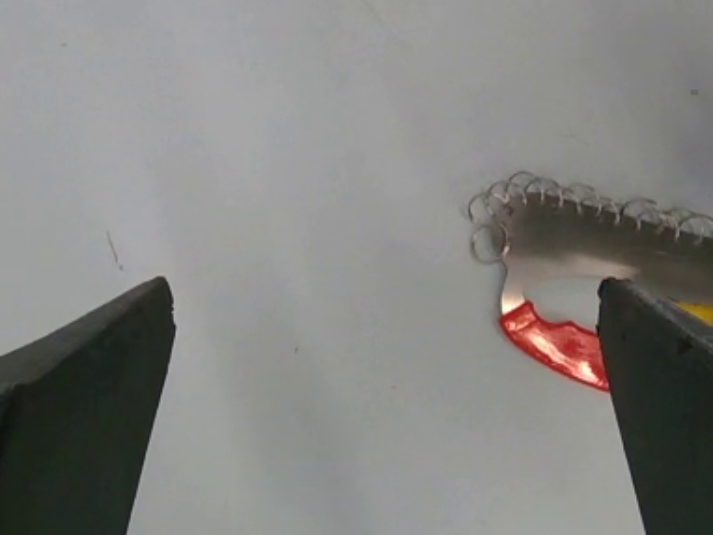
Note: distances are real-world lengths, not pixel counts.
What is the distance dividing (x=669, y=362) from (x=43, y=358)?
0.306ft

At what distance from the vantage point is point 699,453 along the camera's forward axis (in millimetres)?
103

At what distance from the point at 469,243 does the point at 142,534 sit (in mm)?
221

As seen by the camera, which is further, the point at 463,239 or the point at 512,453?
the point at 463,239

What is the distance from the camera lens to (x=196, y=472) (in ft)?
1.251

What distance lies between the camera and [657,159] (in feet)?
1.236

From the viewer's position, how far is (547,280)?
372 mm

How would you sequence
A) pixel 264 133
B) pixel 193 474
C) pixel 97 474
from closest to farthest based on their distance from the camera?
pixel 97 474 → pixel 193 474 → pixel 264 133

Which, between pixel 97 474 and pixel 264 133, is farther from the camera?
pixel 264 133

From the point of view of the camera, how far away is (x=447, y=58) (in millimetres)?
411

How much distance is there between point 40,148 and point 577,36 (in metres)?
0.324

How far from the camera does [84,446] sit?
4.40 inches

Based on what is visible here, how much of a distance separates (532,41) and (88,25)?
0.277 meters

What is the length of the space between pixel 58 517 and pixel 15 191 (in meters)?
0.378

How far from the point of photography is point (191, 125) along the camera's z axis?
0.429m

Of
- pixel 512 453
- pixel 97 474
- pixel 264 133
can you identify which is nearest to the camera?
pixel 97 474

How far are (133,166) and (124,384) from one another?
32.6 centimetres

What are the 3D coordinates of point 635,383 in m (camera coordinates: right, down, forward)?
(0.050, 0.021, 0.129)

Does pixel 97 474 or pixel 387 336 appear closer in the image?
pixel 97 474

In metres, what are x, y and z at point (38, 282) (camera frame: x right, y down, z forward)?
(-0.179, 0.008, 0.420)

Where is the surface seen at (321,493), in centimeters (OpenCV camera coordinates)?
(-1.7, 11.1, 36.9)

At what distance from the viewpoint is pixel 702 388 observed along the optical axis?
100 mm

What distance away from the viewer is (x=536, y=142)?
39.0 cm
